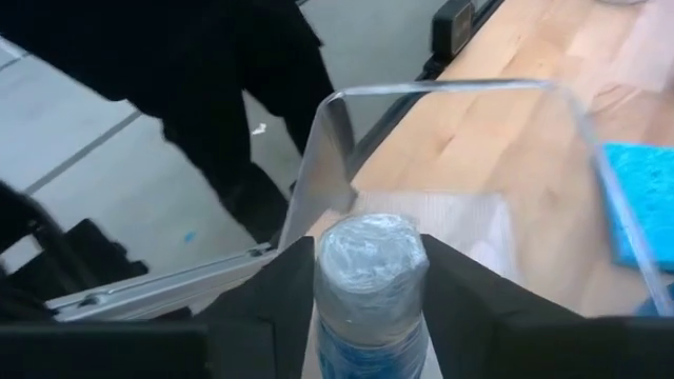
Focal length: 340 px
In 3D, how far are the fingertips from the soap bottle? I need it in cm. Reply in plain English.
That's about 2.5cm.
